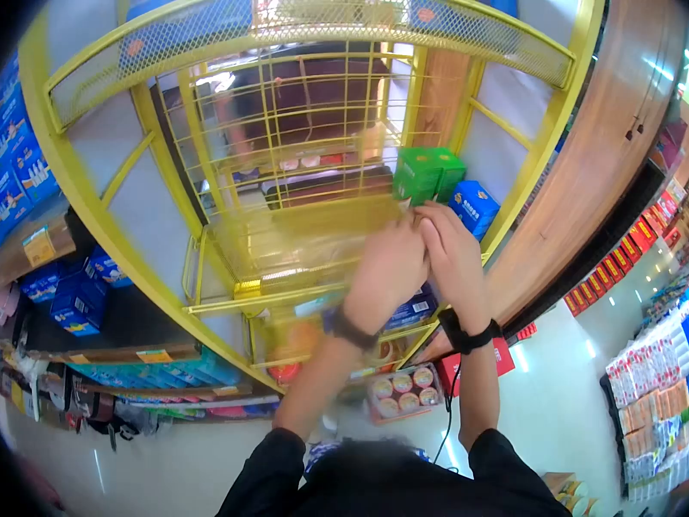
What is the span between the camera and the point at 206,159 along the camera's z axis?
0.48m

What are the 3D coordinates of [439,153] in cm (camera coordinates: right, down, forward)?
(15.8, -17.8, 39.9)

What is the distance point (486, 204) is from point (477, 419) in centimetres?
33.1

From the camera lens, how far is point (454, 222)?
0.33 m

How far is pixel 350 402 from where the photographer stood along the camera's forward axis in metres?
1.22

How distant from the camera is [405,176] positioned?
0.41m

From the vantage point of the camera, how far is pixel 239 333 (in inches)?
23.59

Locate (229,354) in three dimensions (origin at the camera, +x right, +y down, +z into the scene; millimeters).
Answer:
(-232, 193, 471)

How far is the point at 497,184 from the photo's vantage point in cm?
33.3

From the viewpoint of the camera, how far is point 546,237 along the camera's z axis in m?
0.43

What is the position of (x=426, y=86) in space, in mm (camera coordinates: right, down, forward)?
(170, -368, 458)

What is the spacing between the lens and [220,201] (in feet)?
1.89

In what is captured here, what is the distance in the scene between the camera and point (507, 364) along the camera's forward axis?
3.476 ft
